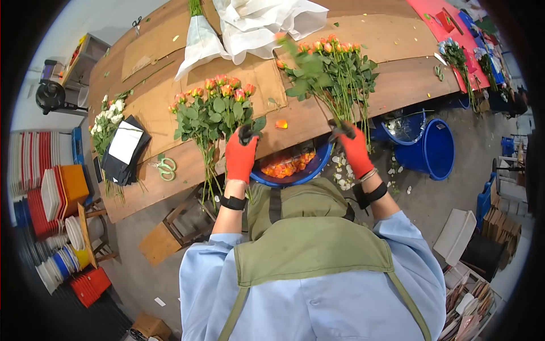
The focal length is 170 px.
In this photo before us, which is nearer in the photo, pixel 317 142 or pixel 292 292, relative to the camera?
pixel 292 292

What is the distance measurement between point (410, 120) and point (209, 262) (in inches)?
51.81

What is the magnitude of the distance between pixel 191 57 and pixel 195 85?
138 millimetres

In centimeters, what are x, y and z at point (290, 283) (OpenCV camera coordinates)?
(2.5, 16.0, 21.9)

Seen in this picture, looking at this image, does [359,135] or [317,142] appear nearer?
[359,135]

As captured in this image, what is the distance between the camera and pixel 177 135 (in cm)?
57.5

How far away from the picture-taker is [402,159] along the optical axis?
4.044 feet

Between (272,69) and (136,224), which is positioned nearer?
(272,69)

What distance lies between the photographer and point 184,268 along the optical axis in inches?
11.58

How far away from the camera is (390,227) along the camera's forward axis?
32.1 cm

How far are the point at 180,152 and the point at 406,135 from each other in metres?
1.331

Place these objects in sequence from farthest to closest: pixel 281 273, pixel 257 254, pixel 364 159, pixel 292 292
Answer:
pixel 364 159
pixel 257 254
pixel 281 273
pixel 292 292

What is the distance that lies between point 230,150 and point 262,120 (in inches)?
9.58

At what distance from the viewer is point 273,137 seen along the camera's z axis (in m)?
0.612

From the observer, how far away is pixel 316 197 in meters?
0.436

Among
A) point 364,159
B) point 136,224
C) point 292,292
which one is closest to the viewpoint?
point 292,292

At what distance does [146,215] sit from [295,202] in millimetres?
1891

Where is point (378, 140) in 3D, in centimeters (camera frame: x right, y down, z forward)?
(92.3, -29.1, 132.2)

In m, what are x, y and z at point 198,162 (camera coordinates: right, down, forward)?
(-0.282, -0.041, 0.614)

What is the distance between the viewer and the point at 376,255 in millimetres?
225

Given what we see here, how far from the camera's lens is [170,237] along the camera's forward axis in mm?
771

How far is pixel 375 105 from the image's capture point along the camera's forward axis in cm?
58.2

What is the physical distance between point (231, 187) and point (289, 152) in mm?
624
